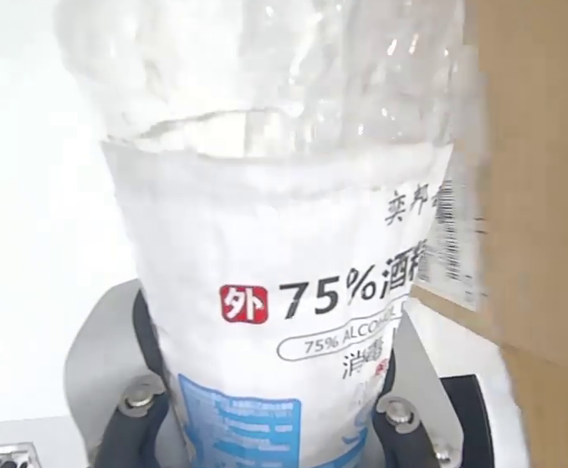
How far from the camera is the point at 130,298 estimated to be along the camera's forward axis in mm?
115

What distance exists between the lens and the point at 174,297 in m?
0.07

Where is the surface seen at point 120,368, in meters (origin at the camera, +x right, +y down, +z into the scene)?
(-0.042, 0.034, 0.096)

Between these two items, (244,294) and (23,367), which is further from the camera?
(23,367)

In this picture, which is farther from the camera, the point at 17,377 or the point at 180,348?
the point at 17,377

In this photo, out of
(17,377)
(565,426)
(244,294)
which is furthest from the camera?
(17,377)

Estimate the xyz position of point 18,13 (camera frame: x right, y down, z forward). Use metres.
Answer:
(-0.192, -0.160, 0.308)

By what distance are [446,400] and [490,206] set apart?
0.394ft

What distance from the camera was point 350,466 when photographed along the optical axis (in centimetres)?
9.4

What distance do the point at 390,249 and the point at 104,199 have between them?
0.30 metres

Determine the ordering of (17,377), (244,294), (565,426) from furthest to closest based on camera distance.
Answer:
(17,377), (565,426), (244,294)

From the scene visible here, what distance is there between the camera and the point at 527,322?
17.9cm

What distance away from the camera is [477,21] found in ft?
0.60

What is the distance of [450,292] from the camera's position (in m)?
0.24

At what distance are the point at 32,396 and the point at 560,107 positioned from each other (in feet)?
1.36

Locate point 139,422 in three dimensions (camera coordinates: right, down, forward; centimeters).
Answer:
(-3.2, 4.1, 8.1)

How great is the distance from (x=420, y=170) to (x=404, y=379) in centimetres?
6.1

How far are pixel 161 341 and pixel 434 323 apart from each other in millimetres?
330

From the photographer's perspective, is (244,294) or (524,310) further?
(524,310)

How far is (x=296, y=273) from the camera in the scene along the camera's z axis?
0.209 feet

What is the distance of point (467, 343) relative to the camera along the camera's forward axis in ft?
1.20

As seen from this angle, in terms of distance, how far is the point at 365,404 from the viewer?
0.09m

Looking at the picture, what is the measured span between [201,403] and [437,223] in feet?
0.64
